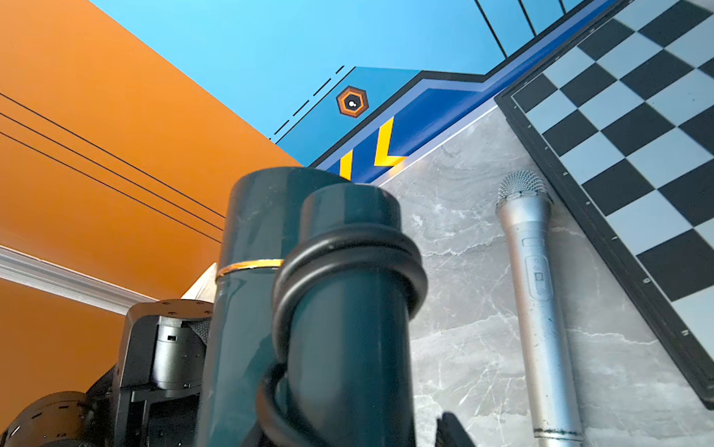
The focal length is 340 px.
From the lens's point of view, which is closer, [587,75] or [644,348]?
[644,348]

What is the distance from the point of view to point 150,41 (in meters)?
0.43

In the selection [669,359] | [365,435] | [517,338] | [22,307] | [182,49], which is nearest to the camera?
[365,435]

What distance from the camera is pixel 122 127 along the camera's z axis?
515 mm

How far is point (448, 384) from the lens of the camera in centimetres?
32.9

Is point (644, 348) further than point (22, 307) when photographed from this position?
No

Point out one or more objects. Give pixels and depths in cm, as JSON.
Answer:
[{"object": "dark hair dryer", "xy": [347, 334], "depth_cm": 7.8}, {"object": "microphone", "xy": [537, 308], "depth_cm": 27.2}]

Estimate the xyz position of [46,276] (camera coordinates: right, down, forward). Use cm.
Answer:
(-67.9, 11.0, 74.8)

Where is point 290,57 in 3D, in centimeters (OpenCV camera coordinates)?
(-8.5, -19.7, 44.7)

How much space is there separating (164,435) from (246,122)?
1.274 feet

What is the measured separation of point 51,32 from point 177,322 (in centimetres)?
39.6

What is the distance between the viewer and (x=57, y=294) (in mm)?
764

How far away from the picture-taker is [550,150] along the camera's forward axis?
32.2 cm

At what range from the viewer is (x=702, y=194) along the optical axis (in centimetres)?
22.8

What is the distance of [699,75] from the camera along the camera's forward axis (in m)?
0.26

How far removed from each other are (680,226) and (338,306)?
0.27 metres

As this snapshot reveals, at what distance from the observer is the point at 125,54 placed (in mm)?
440

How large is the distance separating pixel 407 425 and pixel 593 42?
1.329ft
